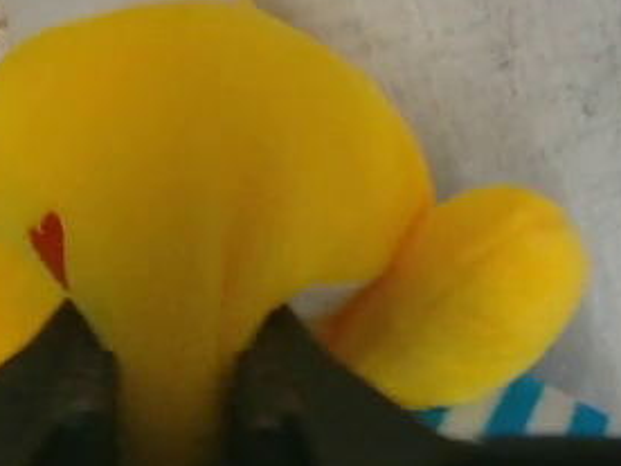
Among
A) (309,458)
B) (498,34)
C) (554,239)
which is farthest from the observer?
(498,34)

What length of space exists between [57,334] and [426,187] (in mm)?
65

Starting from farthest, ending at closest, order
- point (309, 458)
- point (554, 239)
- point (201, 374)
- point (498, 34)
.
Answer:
point (498, 34)
point (554, 239)
point (201, 374)
point (309, 458)

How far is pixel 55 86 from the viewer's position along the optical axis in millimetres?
116

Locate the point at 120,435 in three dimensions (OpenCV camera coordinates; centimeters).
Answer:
(-2.3, 2.4, 10.6)

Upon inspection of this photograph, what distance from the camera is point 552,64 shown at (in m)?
0.183

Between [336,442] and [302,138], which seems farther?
[302,138]

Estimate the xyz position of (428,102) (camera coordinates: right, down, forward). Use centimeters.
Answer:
(2.4, -2.7, 18.4)

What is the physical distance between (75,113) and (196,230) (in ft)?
0.076

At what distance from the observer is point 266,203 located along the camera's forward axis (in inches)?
4.55

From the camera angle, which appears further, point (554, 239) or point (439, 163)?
point (439, 163)

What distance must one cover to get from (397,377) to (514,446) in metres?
0.104

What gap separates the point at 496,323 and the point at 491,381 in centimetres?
1.2

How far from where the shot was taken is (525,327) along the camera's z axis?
0.139 m

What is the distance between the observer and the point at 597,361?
21.3 cm

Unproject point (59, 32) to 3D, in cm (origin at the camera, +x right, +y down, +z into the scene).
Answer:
(-3.6, -2.9, 12.2)

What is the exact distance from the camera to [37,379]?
93 millimetres

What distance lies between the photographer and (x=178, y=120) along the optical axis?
113 mm

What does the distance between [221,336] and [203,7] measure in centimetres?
4.6

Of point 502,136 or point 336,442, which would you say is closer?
point 336,442

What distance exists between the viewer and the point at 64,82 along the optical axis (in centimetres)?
11.6

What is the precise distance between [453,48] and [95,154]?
92 mm

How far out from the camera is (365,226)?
5.06 inches
